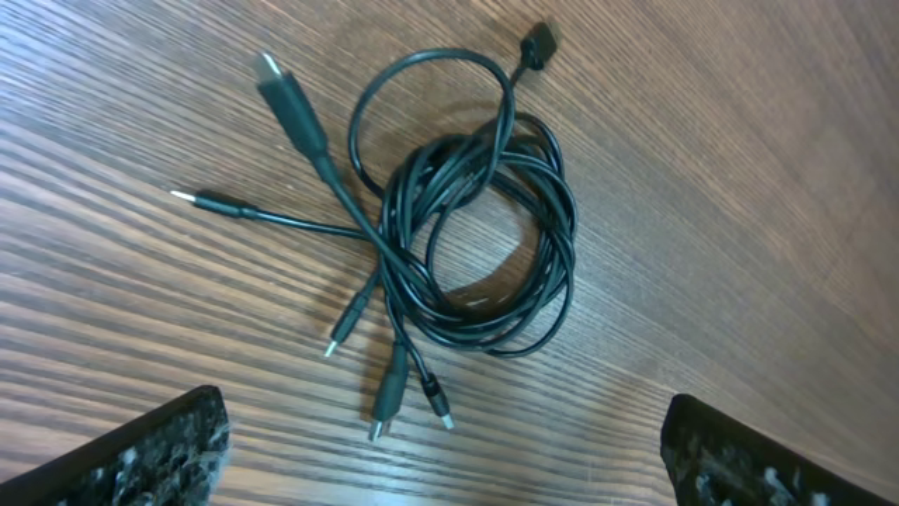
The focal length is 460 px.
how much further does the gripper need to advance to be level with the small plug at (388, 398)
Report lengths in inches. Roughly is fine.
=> 3in.
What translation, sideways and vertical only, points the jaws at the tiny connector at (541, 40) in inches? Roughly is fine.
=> Shift 2in to the right and 3in up.
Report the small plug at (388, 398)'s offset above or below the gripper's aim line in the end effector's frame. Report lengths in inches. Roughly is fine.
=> Shift 3in down.
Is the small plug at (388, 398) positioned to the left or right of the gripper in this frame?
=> Left, I think.
